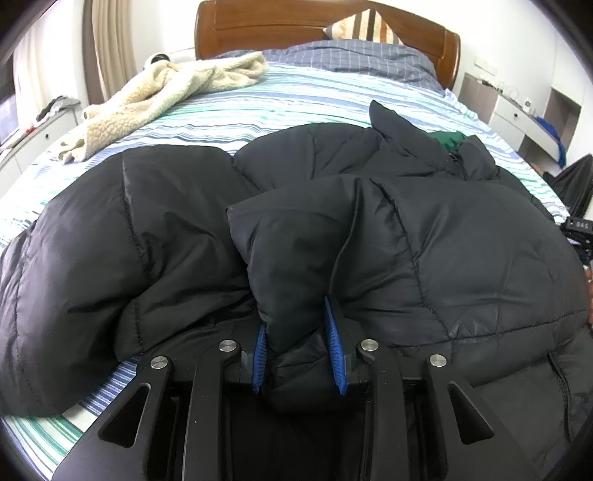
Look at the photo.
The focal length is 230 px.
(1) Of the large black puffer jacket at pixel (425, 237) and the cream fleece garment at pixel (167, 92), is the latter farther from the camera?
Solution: yes
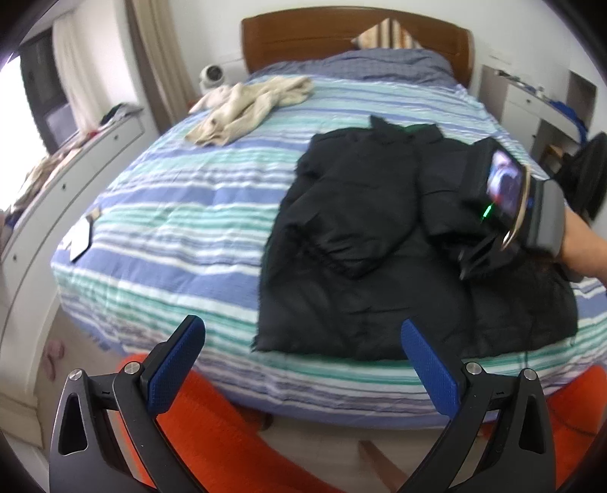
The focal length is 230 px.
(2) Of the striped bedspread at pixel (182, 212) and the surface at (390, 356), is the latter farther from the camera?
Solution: no
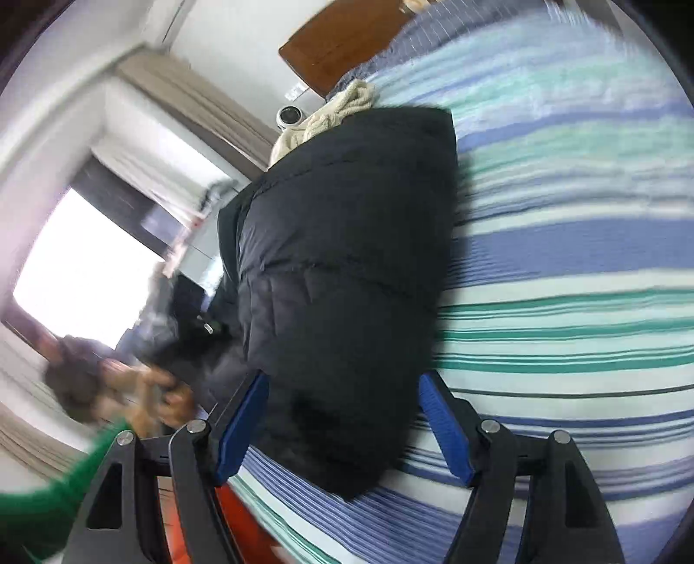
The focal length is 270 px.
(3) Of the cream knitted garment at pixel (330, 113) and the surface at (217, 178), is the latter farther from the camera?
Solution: yes
